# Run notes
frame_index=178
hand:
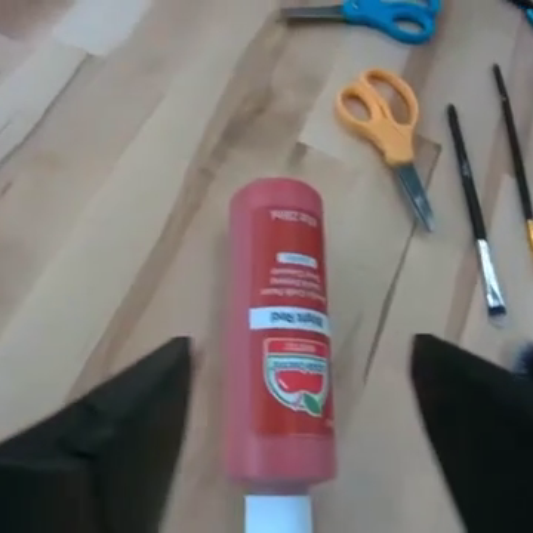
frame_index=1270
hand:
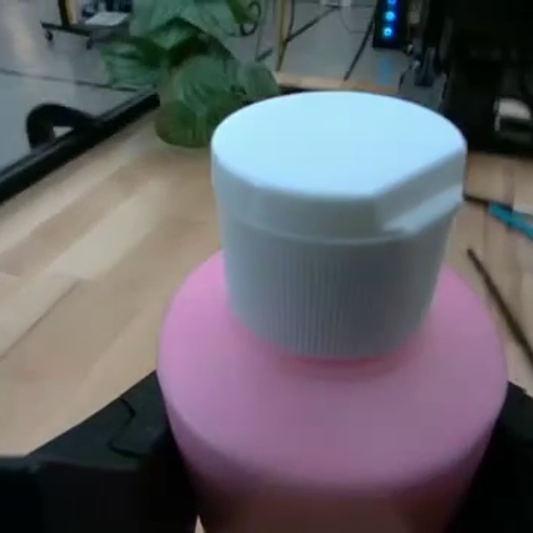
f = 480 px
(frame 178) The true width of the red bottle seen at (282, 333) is 4.5 centimetres.
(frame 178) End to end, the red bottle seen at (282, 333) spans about 13.8 centimetres.
